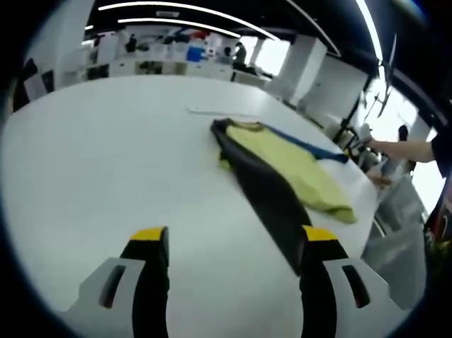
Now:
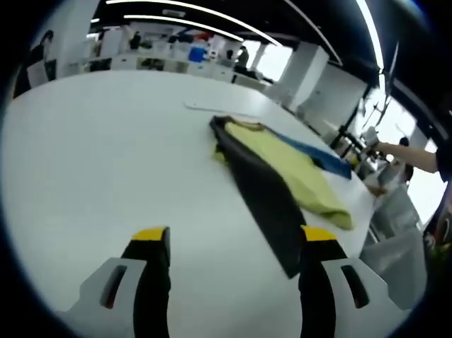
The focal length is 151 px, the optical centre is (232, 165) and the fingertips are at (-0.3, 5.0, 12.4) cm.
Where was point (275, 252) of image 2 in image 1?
[280, 251]
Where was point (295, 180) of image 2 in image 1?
[297, 179]
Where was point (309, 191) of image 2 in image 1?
[312, 190]
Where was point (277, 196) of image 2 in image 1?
[280, 197]
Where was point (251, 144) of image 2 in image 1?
[252, 146]
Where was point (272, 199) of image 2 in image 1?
[275, 200]
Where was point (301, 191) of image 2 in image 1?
[304, 190]
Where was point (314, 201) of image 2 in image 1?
[317, 199]
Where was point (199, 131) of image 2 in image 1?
[200, 136]
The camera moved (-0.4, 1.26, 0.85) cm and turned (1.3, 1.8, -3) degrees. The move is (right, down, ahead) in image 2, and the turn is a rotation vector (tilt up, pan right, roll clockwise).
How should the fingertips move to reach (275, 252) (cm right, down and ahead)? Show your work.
In image 1: (280, 251)
Lens distortion: too large to triangulate
Estimated depth ≈ 17.5 cm
Right of the camera ≈ 5.9 cm
Down from the camera ≈ 12.0 cm
From the fingertips = (right, down, depth) - fingertips = (5.9, 12.0, 17.5) - (-0.3, 5.0, 12.4) = (6.2, 7.0, 5.1) cm
Between the fingers? no
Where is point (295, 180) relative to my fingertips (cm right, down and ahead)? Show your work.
In image 1: (297, 179)
Lens distortion: small
With the camera's turn undone = (297, 179) rotated by (-1.3, -1.8, 3) degrees = (291, 185)
Parallax in y = 185 - 180 = 5 px, too small to triangulate
Estimated depth ≈ 28.5 cm
Right of the camera ≈ 12.7 cm
Down from the camera ≈ 3.0 cm
From the fingertips = (right, down, depth) - fingertips = (12.7, 3.0, 28.5) - (-0.3, 5.0, 12.4) = (13.0, -2.0, 16.1) cm
Between the fingers? no
